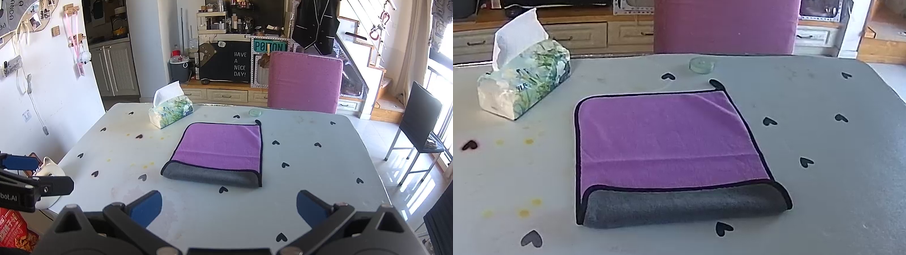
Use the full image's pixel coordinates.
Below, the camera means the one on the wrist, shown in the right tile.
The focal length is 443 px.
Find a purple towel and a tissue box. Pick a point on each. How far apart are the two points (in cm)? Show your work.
Purple towel: at (669, 139), depth ≈ 71.4 cm
Tissue box: at (523, 80), depth ≈ 71.2 cm
Offset in the image plane ≈ 26.6 cm
Depth offset = 71.4 − 71.2 = 0.2 cm
Total distance = √(offset in the image plane² + depth offset²) = √(26.6² + 0.2²) = 26.6 cm
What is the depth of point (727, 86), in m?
0.86
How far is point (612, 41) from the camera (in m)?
2.34
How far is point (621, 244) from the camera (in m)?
0.56
